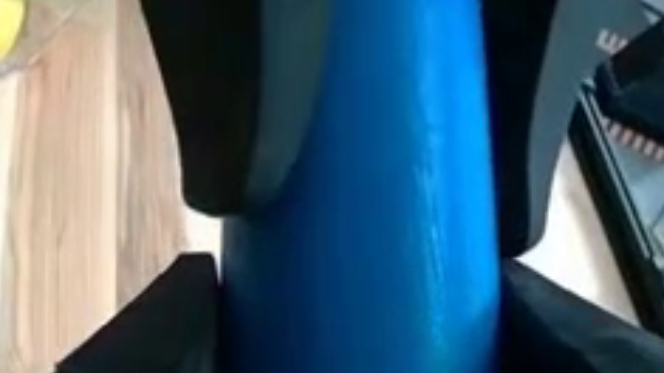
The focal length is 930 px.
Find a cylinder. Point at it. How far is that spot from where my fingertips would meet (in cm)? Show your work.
Where the fingertips would meet: pixel (352, 297), depth ≈ 10.9 cm
Cylinder: pixel (360, 269), depth ≈ 8.7 cm
Ahead = object depth - fingertip depth = 8.7 - 10.9 = -2.2 cm
Right of the fingertips ≈ -0.1 cm
Down from the fingertips ≈ -0.6 cm
Straight-line distance = √(ahead² + right² + down²) = √((-2.2)² + (-0.1)² + (-0.6)²) = 2.3 cm
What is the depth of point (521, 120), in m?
0.11
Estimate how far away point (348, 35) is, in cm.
9.6
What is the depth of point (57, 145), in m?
0.35
